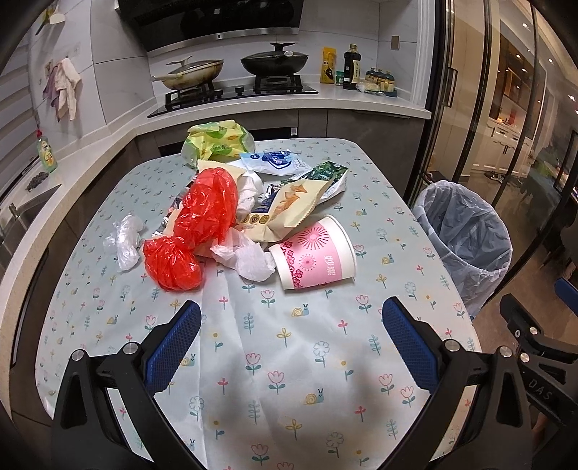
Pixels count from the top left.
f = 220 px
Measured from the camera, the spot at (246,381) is 177 mm away.
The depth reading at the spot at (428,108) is 797 mm.
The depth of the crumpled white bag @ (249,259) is 254 mm.
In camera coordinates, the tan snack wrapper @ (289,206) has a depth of 245 mm.
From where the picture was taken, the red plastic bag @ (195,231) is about 223 mm away.
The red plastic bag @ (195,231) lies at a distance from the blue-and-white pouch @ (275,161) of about 249 mm.
